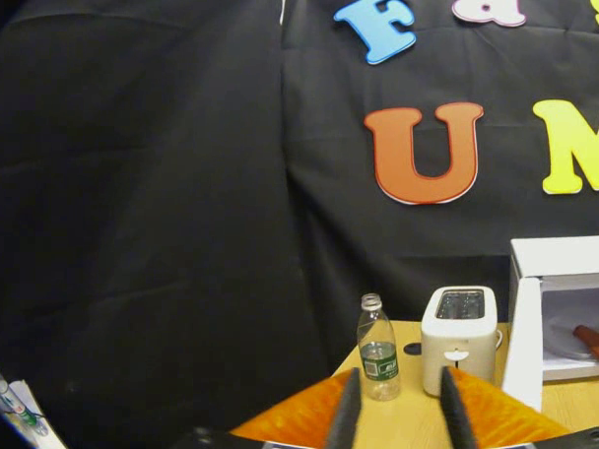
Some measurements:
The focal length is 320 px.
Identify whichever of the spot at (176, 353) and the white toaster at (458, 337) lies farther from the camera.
The spot at (176, 353) is more distant.
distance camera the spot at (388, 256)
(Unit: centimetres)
About 77.6 centimeters from the camera.
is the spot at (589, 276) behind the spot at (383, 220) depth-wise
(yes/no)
No.
